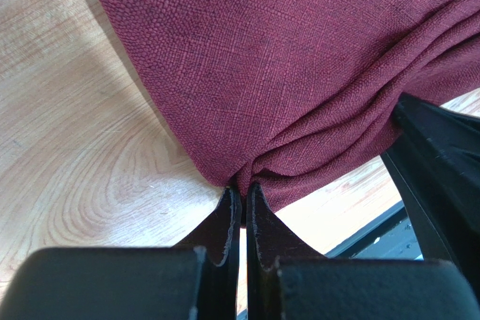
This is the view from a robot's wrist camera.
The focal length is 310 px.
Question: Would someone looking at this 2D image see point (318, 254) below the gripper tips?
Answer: Yes.

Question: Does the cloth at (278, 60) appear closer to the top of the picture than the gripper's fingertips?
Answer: Yes.

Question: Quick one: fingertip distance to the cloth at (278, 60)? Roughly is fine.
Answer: 6 centimeters.

